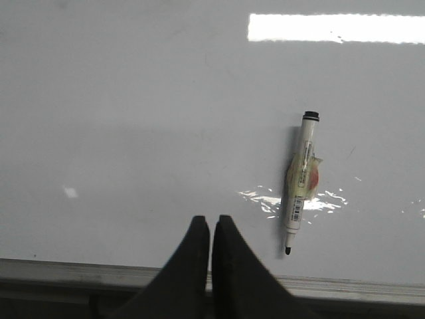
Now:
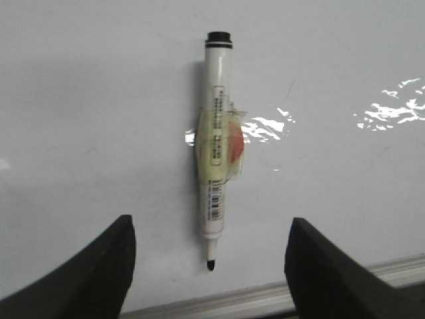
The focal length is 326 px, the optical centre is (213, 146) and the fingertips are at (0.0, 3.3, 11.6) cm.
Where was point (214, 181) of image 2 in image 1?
[298, 196]
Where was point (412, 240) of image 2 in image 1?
out of view
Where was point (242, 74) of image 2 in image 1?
[322, 137]
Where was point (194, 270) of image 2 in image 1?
[275, 255]
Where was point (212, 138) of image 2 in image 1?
[300, 170]
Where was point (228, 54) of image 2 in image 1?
[316, 124]
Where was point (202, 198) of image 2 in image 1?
[288, 206]
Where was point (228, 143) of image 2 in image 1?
[309, 176]
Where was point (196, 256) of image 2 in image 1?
[278, 246]
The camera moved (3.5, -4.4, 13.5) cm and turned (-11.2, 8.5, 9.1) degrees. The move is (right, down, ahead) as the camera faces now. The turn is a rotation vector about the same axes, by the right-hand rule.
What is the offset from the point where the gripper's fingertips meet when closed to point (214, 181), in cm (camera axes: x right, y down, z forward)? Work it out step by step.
Same point in image 1: (298, 196)
Lens distortion: small
With the camera's turn undone = (298, 196) rotated by (11.2, -8.5, -9.1) degrees = (249, 122)
Disparity in y = 122 - 181 = -59 px
Pixels from centre = 122 - 146 = -24 px
Depth = (focal length * move down - pixels from centre * move ahead) / disparity = (326 * (-4.4) - (-24) * 13.5) / (-59) = (-1434.4 - (-324)) / (-59) = -1110.4 / (-59) = 18.8 cm
Right of the camera = (x - centre x) * depth / focal length = (214 - 213) * 18.8 / 326 = 0.1 cm
Down from the camera = (y - centre y) * depth / focal length = (181 - 146) * 18.8 / 326 = 2.0 cm
From the fingertips = (right, down, depth) - fingertips = (0.1, 2.0, 18.8) - (0.0, 3.3, 11.6) = (0.1, -1.3, 7.2) cm
Is that point where the fingertips would close? no
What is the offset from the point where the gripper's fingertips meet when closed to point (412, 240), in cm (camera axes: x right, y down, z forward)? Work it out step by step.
Same point in image 1: out of view, so can't triangulate
Estimated depth ~ 24.0 cm
Right of the camera ~ 14.4 cm
Down from the camera ~ 6.8 cm
From the fingertips = (right, down, depth) - fingertips = (14.4, 6.8, 24.0) - (0.0, 3.3, 11.6) = (14.4, 3.5, 12.4) cm
Is that point where the fingertips would close? no
